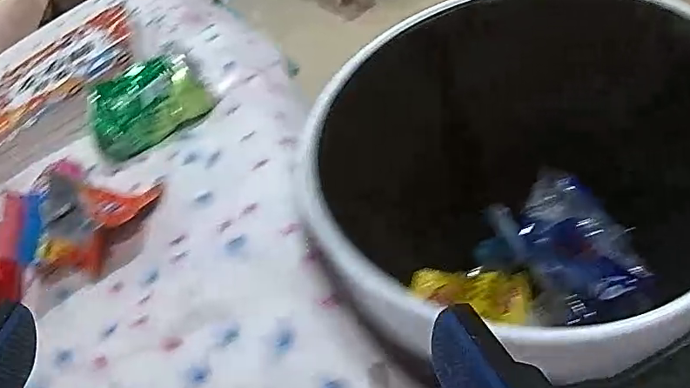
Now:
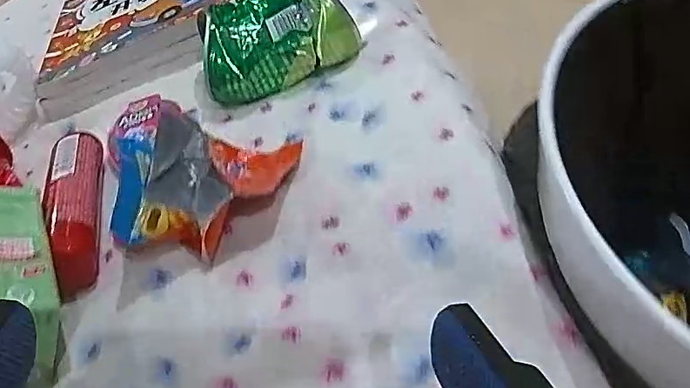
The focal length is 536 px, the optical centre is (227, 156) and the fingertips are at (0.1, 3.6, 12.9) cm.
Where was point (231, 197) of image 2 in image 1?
[98, 228]
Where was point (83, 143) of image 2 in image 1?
[9, 200]
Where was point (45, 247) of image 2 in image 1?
out of view
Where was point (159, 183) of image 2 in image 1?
[57, 224]
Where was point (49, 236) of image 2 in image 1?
out of view
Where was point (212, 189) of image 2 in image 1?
[94, 225]
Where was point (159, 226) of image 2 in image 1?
[52, 254]
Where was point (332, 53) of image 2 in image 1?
[190, 110]
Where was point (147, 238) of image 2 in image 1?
[46, 264]
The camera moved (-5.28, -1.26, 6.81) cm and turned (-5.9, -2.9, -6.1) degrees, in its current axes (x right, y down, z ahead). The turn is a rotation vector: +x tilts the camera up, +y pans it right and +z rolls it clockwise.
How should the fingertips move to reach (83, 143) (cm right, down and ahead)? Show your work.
Match in image 1: (9, 200)
Lens distortion: too large to triangulate
Estimated depth ≈ 27.1 cm
Right of the camera = (x - centre x) × depth / focal length = (83 - 227) × 27.1 / 536 = -7.3 cm
Down from the camera = (y - centre y) × depth / focal length = (143 - 156) × 27.1 / 536 = -0.7 cm
From the fingertips = (right, down, depth) - fingertips = (-7.3, -0.7, 27.1) - (0.1, 3.6, 12.9) = (-7.4, -4.3, 14.2) cm
Between the fingers? no
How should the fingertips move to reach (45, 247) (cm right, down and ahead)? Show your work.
Match in image 1: out of view, so can't triangulate
Estimated depth ≈ 21.2 cm
Right of the camera ≈ -7.6 cm
Down from the camera ≈ 3.8 cm
From the fingertips = (right, down, depth) - fingertips = (-7.6, 3.8, 21.2) - (0.1, 3.6, 12.9) = (-7.7, 0.2, 8.3) cm
Between the fingers? no
